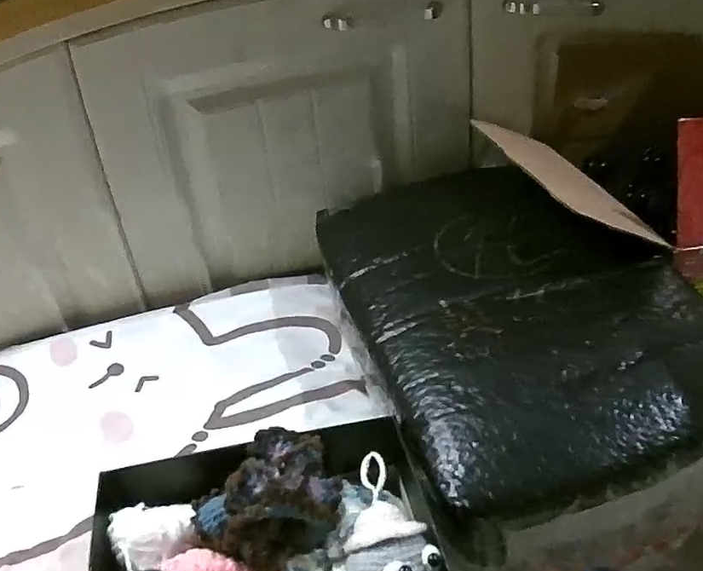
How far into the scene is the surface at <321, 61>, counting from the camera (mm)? In camera coordinates, the surface at <321, 61> has a depth of 544 mm.
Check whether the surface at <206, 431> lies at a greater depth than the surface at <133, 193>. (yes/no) no
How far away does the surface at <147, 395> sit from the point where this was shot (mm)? The image puts the surface at <147, 395> at a depth of 533 mm.
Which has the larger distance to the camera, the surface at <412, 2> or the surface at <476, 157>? Looking at the surface at <412, 2> and the surface at <476, 157>, the one further back is the surface at <476, 157>.
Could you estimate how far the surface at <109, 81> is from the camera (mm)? The scene depth at the surface at <109, 81> is 505 mm.
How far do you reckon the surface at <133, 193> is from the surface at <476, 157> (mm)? The distance separating the surface at <133, 193> and the surface at <476, 157> is roughly 337 mm.
